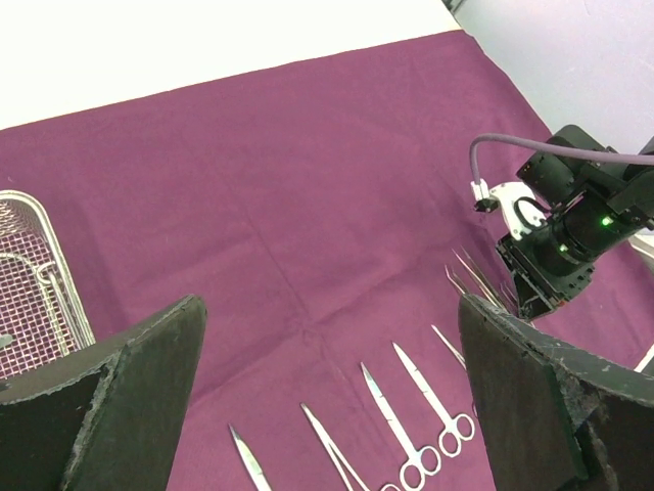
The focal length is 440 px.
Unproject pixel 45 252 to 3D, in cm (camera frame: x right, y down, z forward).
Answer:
(-24.8, 0.6, 38.7)

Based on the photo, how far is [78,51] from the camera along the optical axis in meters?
0.484

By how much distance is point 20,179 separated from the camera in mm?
409

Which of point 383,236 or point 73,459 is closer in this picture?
point 73,459

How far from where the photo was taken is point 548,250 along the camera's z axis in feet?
1.562

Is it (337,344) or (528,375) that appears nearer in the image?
(528,375)

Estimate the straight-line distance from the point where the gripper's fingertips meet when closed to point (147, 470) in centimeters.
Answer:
7.1

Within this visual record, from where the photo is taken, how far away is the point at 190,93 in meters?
0.517

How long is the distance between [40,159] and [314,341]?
0.321 metres

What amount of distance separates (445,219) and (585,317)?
0.251m

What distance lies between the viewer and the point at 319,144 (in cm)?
56.1

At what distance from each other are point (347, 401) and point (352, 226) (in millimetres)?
200

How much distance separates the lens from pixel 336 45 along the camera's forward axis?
0.647 meters

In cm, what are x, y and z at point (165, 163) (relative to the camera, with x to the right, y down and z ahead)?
(-17.3, -8.8, 47.1)

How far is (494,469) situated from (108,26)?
58.5 cm

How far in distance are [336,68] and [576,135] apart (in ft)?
1.117

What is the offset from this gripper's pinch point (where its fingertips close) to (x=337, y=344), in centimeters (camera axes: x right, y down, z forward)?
(1.0, 8.5, 31.7)

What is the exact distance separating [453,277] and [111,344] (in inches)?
19.85

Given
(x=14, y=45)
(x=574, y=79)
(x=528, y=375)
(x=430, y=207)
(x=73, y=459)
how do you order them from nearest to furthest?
(x=73, y=459)
(x=528, y=375)
(x=14, y=45)
(x=430, y=207)
(x=574, y=79)

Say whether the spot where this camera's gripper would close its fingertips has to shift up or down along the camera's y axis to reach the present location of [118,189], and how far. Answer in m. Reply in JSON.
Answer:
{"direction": "up", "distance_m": 0.075}

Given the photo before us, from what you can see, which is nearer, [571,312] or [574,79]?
[571,312]

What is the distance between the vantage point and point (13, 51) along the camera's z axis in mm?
456

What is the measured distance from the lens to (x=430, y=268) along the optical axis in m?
0.551

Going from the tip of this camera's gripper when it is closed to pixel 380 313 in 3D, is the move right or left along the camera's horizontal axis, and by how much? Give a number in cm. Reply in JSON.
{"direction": "right", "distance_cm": 6.0}

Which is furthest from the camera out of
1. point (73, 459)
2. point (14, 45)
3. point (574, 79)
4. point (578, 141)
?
point (574, 79)

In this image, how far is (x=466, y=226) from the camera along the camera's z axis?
1.976 ft

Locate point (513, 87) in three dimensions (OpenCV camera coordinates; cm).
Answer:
(33.3, -28.2, 78.0)
